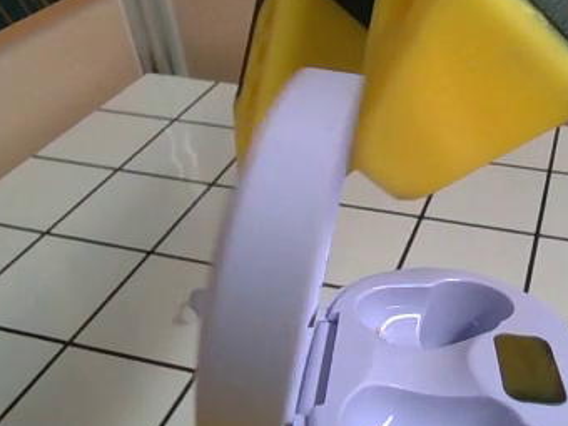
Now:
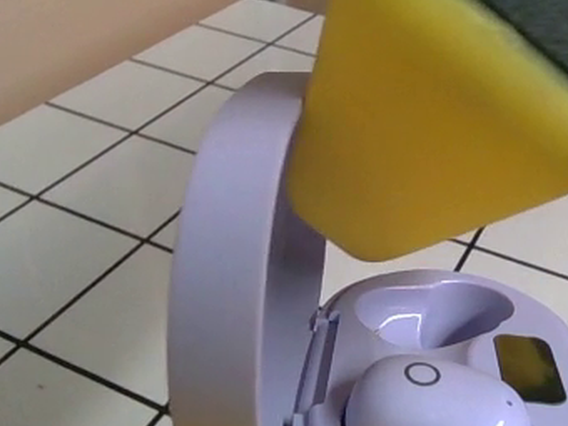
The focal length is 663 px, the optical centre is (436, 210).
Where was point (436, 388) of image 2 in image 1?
moved
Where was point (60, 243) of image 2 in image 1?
out of view
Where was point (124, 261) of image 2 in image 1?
[49, 367]
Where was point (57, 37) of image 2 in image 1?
out of view
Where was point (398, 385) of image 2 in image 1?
moved
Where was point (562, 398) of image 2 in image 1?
on the gripper
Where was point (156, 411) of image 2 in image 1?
out of view
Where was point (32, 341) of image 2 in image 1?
out of view
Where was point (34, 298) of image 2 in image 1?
out of view
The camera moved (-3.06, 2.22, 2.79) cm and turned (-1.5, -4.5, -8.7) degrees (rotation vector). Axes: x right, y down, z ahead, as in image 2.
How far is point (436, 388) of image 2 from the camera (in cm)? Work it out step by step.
Same point in image 1: it moved, so can't triangulate
Estimated depth ≈ 6.8 cm
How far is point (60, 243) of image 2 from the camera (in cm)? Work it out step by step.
Same point in image 1: out of view, so can't triangulate
Estimated depth ≈ 43.9 cm
